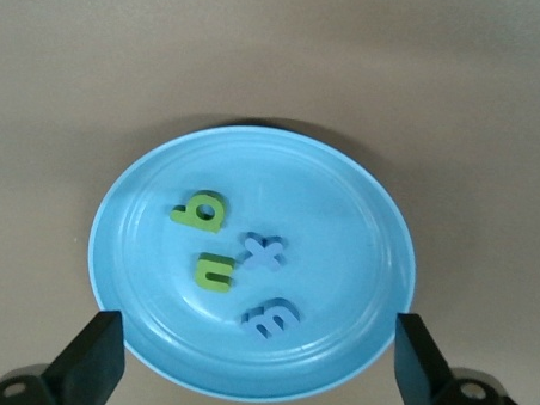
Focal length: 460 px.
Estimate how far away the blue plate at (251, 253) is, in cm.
28.1
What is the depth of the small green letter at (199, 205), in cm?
29.8
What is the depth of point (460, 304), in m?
0.319
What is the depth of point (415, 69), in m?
0.262
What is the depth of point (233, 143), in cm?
27.0
